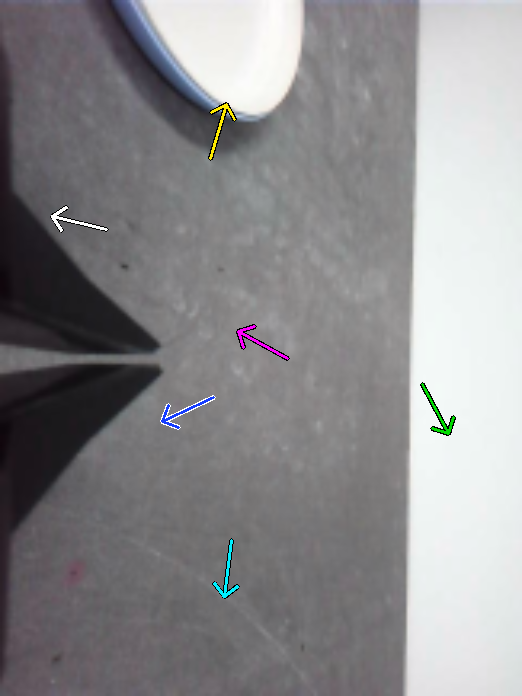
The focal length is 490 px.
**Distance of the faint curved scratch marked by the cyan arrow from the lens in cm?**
33.5 cm

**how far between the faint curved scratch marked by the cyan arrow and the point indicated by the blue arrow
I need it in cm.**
13.6 cm

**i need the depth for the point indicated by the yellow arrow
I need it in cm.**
30.6 cm

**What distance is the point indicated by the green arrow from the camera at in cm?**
66.2 cm

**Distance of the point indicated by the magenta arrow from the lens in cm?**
35.7 cm

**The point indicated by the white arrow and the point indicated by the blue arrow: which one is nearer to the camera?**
The point indicated by the white arrow

